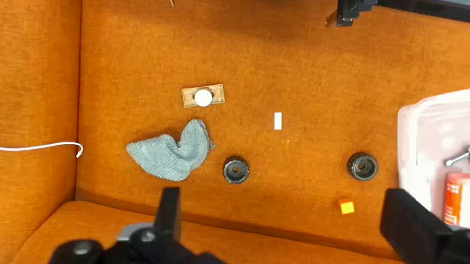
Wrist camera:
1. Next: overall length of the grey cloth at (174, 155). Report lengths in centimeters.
16.8
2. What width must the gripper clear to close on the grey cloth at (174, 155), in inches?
4.2
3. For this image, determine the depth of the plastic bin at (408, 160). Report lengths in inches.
28.6
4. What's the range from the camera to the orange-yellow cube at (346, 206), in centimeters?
83.4
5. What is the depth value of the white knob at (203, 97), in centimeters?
81.6
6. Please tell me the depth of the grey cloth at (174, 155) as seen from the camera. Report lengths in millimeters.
796
